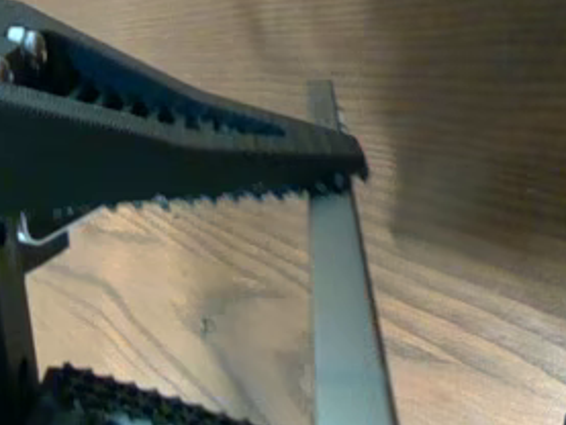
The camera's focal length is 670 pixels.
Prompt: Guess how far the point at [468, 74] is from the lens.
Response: 21.4 centimetres

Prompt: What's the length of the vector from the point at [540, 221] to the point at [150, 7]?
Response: 31.6 centimetres

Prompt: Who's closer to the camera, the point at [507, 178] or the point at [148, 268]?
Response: The point at [507, 178]

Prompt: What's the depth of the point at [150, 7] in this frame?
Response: 43.3 centimetres

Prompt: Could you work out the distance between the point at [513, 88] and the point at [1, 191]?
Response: 15.4 centimetres

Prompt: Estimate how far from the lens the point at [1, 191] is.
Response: 9.4 centimetres

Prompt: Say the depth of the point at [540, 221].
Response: 19.0 centimetres

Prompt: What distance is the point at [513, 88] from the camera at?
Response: 19.9 centimetres

